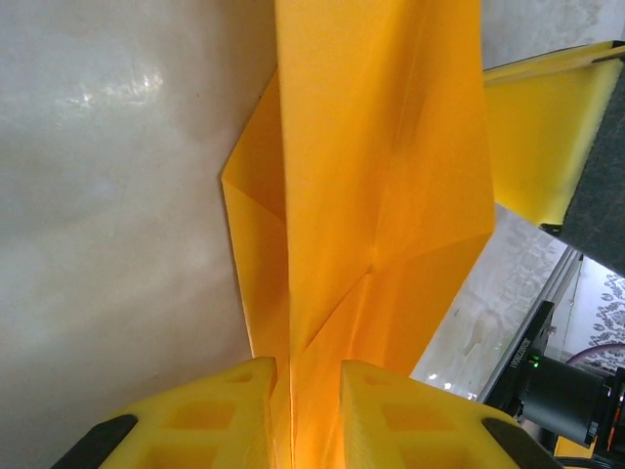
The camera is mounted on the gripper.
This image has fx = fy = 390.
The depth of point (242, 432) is 6.1 centimeters.
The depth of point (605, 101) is 7.4 centimeters.
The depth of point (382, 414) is 6.6 centimeters.
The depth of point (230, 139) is 7.9 centimeters.
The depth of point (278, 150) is 8.5 centimeters.
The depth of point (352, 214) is 9.8 centimeters.
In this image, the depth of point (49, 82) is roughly 5.4 centimeters.
